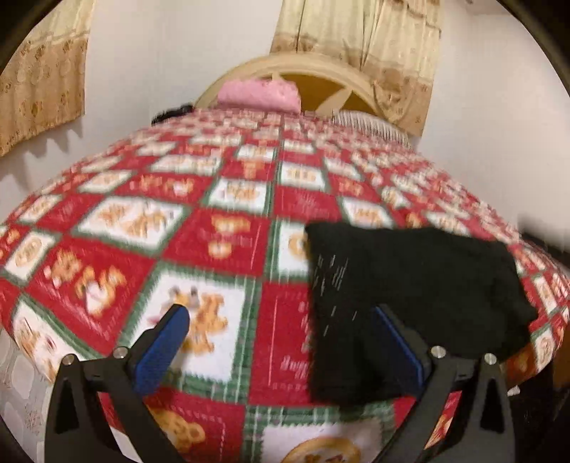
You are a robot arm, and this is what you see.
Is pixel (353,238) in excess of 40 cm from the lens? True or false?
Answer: False
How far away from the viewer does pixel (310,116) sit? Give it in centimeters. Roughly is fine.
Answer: 131 cm
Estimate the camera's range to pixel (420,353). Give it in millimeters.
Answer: 63 mm
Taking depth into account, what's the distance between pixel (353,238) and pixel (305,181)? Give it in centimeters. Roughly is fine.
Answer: 19 cm
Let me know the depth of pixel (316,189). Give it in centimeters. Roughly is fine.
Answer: 33 cm
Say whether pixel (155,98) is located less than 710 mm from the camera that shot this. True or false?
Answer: False
